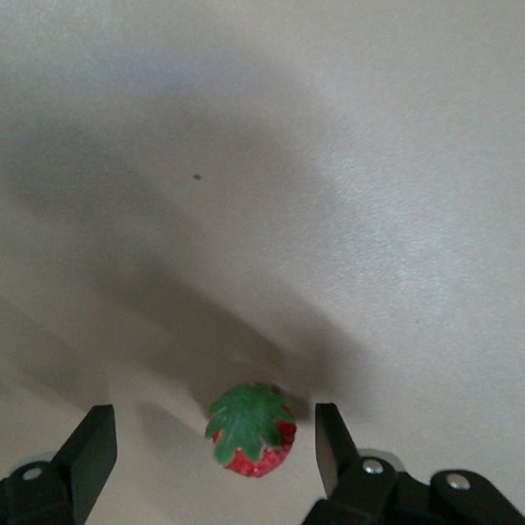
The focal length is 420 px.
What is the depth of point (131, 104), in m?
0.139
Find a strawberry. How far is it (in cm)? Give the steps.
Pixel: (252, 429)
Edge pixels: (233, 389), (268, 471)
Size in the image = √((268 − 233)² + (471 − 389)²) = 89 px
True size ≈ 2.9 cm
Distance = focal length × true size / size in the image = 420 × 2.9 / 89 = 13.7 cm
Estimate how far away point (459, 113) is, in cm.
13.6
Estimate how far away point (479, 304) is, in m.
0.150
